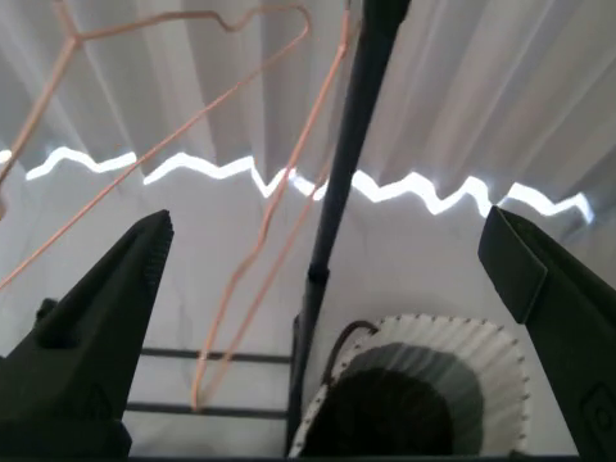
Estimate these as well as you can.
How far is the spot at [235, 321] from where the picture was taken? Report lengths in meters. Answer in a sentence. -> The spot at [235, 321] appears at a camera distance of 1.198 meters.
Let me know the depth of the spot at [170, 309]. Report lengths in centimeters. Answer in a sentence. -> The spot at [170, 309] lies at roughly 119.5 centimeters from the camera.
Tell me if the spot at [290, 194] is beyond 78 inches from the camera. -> no
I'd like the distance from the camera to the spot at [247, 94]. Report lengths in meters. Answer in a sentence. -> The spot at [247, 94] has a depth from the camera of 1.113 meters.
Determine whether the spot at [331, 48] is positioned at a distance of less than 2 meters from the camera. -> yes
